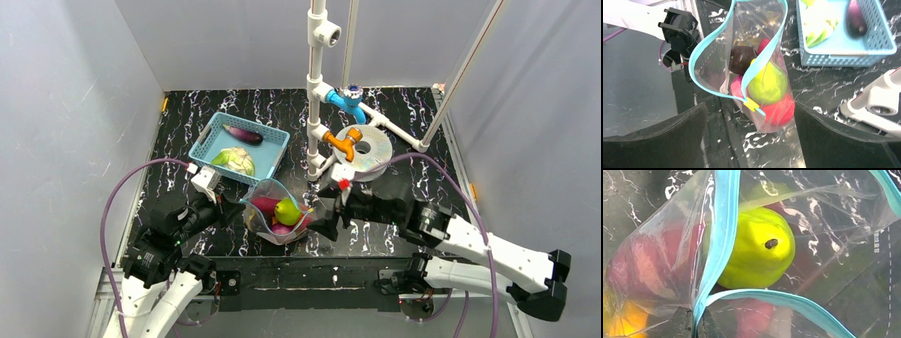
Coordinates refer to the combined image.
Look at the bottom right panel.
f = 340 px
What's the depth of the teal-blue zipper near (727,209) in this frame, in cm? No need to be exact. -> 13 centimeters.
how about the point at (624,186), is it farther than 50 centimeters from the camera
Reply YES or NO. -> NO.
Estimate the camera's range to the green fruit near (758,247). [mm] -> 234 millimeters.
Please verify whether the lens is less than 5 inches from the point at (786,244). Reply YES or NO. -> NO.
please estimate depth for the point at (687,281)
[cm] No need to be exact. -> 14 centimeters.
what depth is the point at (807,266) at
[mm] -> 253 millimeters.
